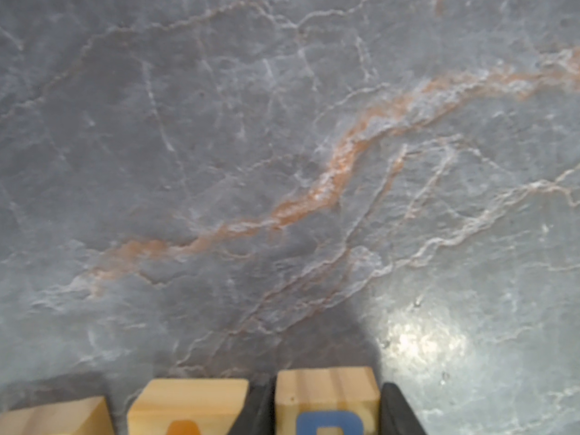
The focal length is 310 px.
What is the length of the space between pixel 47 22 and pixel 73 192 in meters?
0.040

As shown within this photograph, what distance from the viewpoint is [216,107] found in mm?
87

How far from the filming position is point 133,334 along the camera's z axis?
9.6 cm

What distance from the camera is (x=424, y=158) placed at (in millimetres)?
87

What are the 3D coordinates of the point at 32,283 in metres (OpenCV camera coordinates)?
(-0.073, 0.018, 0.094)

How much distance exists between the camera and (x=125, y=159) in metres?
0.089

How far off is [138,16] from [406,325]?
4.31 inches

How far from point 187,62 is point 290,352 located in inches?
3.25

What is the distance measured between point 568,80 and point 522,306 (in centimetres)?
6.4

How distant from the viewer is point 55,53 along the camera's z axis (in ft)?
0.281

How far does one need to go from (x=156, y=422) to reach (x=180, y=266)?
0.039m

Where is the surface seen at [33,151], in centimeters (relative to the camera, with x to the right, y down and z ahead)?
(-6.7, -1.6, 8.9)

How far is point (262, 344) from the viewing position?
0.096 metres

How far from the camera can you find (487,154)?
8.6 centimetres

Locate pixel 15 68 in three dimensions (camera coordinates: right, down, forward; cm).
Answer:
(-6.9, -3.5, 8.6)

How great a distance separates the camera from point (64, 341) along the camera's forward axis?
9.7 centimetres

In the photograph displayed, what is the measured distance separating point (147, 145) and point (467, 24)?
92 millimetres

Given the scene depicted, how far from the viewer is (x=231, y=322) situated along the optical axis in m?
0.095
